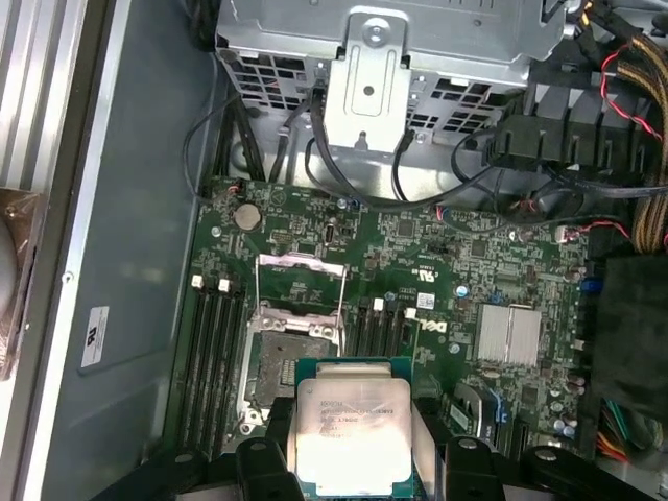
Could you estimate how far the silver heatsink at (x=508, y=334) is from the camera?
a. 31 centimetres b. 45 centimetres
a
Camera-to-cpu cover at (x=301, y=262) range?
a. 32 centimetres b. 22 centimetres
a
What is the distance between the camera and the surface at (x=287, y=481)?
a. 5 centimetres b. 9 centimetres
b
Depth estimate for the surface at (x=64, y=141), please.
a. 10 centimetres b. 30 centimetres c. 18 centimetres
c
